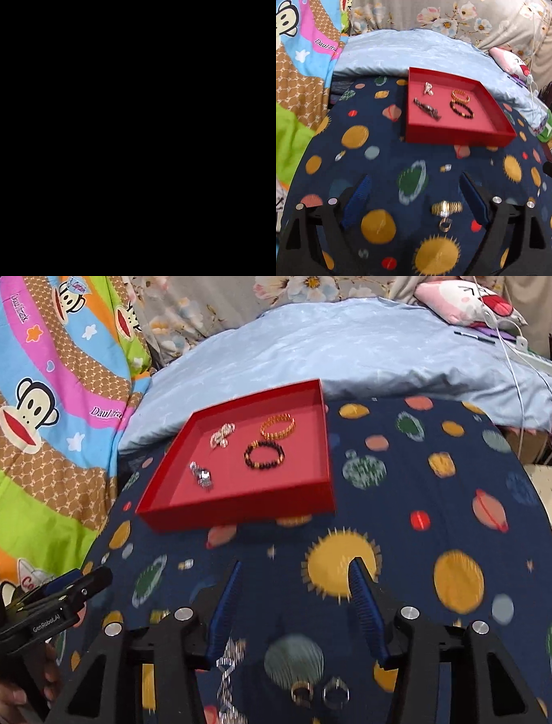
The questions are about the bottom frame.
The camera depth at the red tray @ (233, 515) is 265mm.
The camera depth at pixel (315, 468) is 301mm.
Of pixel (205, 348) and pixel (200, 554), the camera is farther from pixel (205, 348).
Of pixel (172, 500) and pixel (155, 356), the more distant from the viewpoint is pixel (155, 356).
